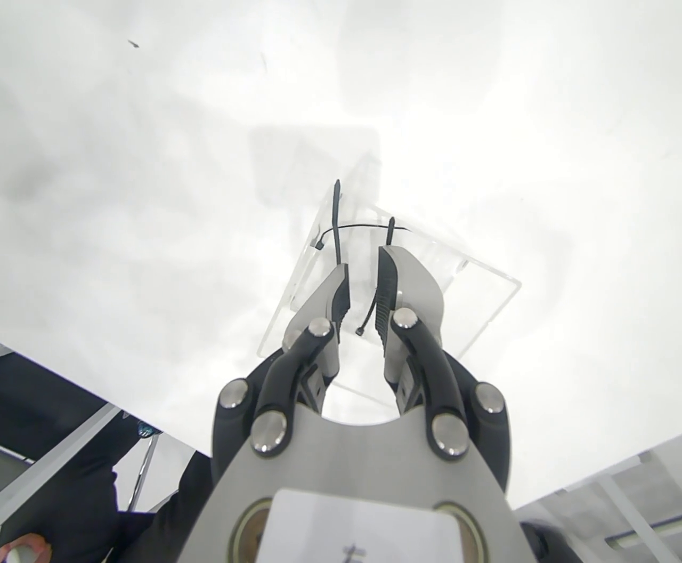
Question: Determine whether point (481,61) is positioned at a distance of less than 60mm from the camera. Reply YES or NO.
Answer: NO

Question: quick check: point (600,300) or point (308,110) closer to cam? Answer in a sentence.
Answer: It looks like point (308,110) is nearer.

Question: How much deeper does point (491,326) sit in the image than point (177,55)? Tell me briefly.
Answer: About 51mm further away.

